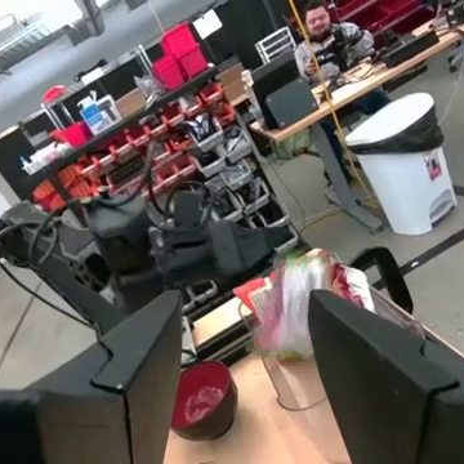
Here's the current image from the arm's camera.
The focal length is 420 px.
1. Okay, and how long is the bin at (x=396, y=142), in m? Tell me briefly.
It's about 0.62m long.
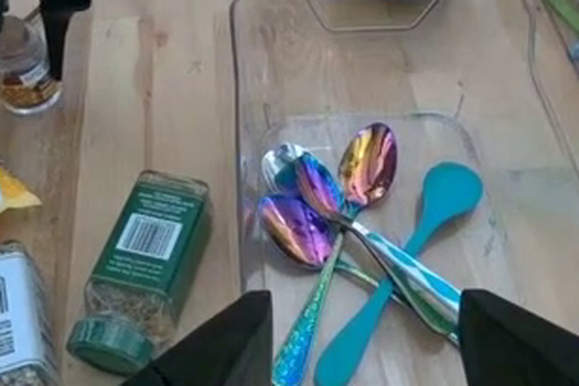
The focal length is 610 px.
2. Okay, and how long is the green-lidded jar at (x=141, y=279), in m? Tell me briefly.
It's about 0.11m long.
